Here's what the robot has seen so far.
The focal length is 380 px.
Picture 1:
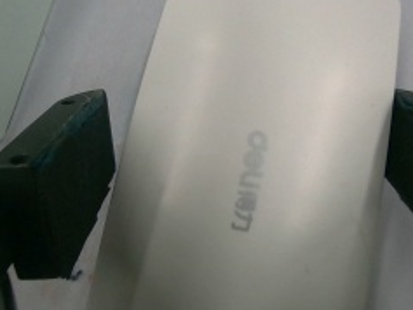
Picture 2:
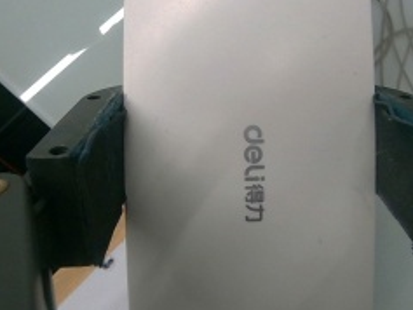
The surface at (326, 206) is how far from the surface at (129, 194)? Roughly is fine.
Approx. 0.05 m.

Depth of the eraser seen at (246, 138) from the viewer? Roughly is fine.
Approx. 0.10 m.

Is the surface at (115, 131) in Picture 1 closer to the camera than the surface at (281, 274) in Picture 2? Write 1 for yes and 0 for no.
0

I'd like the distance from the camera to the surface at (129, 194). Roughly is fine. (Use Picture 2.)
Approx. 0.10 m.

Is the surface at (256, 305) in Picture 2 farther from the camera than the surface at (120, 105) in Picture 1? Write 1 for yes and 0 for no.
0

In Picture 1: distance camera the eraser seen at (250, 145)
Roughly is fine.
Approx. 0.09 m.

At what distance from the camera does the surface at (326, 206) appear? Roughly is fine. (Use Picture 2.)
Approx. 0.10 m.

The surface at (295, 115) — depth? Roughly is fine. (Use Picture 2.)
Approx. 0.10 m.

